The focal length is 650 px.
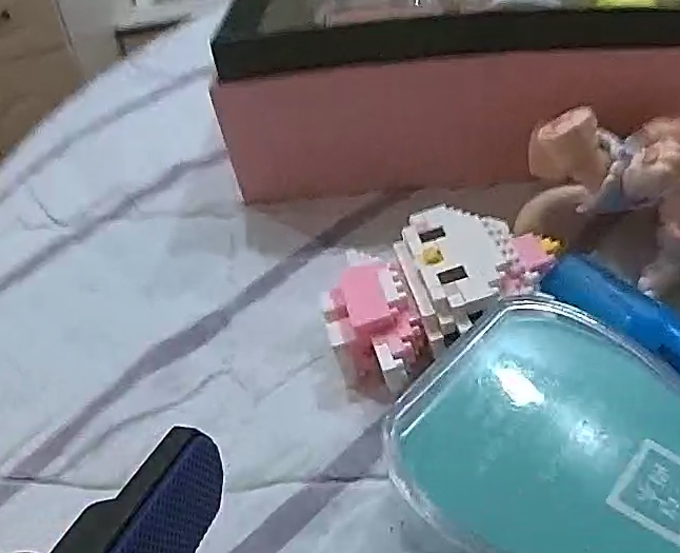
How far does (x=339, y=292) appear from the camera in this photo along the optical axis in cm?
15.7

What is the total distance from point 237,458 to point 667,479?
0.09m

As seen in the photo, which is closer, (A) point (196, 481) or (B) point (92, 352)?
(A) point (196, 481)

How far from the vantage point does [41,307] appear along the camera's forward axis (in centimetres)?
19.2

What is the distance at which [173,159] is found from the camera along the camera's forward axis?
236 millimetres

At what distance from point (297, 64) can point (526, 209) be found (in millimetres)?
78

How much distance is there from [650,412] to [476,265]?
5.3cm

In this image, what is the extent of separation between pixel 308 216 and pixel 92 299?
7.3 centimetres

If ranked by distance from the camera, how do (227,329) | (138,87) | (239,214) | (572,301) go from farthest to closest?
(138,87), (239,214), (227,329), (572,301)

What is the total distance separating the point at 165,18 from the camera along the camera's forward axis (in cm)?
106.7

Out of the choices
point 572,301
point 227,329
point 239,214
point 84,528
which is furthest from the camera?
point 239,214

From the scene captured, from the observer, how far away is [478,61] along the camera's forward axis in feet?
0.56

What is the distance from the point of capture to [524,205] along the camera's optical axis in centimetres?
19.4

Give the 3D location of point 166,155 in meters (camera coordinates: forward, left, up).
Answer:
(0.239, 0.067, 0.045)

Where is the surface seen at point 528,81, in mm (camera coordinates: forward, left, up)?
(175, -53, 56)

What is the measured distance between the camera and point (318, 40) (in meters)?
0.17

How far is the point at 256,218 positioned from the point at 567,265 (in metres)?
0.10

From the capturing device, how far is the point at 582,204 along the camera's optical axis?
0.17 metres

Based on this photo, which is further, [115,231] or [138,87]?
[138,87]

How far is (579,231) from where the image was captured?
6.96 inches

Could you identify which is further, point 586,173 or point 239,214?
point 239,214

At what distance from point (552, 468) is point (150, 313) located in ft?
0.41

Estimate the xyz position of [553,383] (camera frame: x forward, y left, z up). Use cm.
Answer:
(11.3, -3.8, -2.0)
